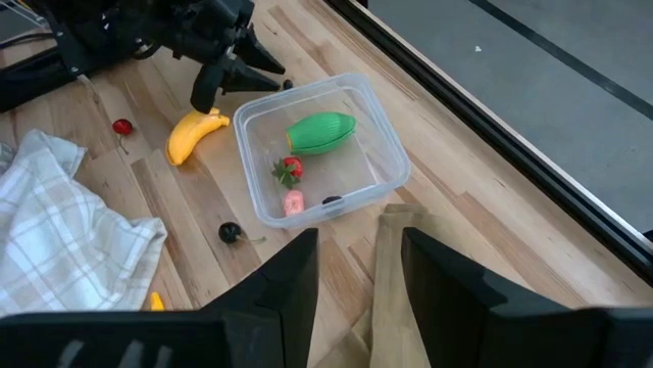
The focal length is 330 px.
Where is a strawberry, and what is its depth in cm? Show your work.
Pixel: (289, 169)
Edge pixels: (279, 160), (299, 180)
Apparent size = sqrt((299 - 279)^2 + (180 - 160)^2) = 28 px
True size: about 3.5 cm
Distance = focal length * true size / apparent size = 330 * 3.5 / 28 = 41.2 cm
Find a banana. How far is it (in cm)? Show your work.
Pixel: (198, 123)
Edge pixels: (166, 153), (218, 110)
Apparent size = sqrt((218 - 166)^2 + (153 - 110)^2) = 67 px
True size: about 9.1 cm
Distance = focal length * true size / apparent size = 330 * 9.1 / 67 = 44.8 cm
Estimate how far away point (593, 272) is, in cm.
35.3
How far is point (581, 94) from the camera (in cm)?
153.1
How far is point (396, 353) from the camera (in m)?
0.325
